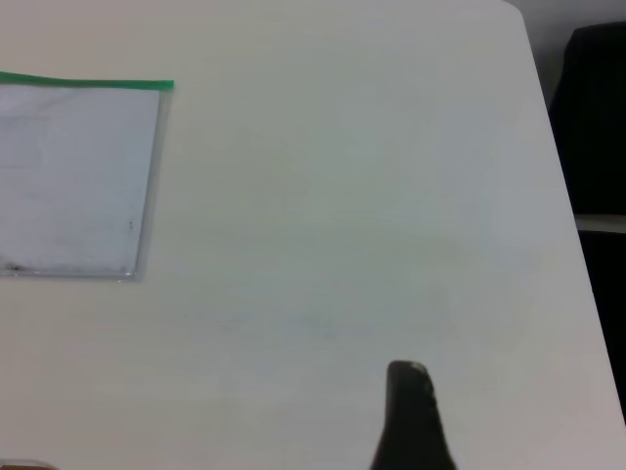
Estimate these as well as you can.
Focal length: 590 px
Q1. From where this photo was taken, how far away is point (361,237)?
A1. Somewhere near 54.0 centimeters.

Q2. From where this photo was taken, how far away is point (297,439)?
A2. Somewhere near 44.5 centimeters.

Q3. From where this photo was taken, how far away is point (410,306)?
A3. Somewhere near 50.8 centimeters.

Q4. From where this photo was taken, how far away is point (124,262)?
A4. Somewhere near 51.0 centimeters.

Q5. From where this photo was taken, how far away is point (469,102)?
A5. Somewhere near 63.7 centimeters.

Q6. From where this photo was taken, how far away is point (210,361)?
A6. Somewhere near 47.1 centimeters.

